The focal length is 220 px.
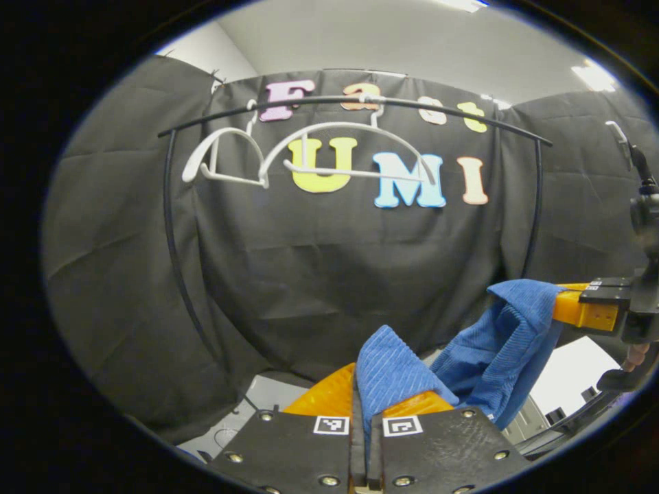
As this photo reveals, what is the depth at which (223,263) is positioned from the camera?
987 mm

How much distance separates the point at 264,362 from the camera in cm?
108.4

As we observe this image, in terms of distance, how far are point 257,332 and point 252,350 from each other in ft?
0.55

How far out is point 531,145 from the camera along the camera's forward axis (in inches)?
28.19

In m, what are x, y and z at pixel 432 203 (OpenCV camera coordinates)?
(0.442, -0.221, 0.864)

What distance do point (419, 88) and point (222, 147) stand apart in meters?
1.08

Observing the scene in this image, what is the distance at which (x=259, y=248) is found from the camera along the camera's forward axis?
37.90 inches

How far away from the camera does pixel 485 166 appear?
80.7 centimetres

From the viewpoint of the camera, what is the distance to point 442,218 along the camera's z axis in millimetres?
873

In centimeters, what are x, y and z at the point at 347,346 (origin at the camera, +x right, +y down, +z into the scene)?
(7.2, 56.7, 100.2)

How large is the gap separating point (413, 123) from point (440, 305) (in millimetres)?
1028

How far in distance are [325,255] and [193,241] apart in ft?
2.22

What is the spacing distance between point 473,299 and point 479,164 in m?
0.80

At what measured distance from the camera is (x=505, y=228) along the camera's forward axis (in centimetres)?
84.0

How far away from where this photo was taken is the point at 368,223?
0.90 m

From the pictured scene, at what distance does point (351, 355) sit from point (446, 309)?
564mm

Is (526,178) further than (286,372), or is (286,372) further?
(286,372)

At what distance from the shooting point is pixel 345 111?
2.843ft

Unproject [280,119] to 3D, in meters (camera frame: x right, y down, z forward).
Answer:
(-0.274, -0.711, 0.904)
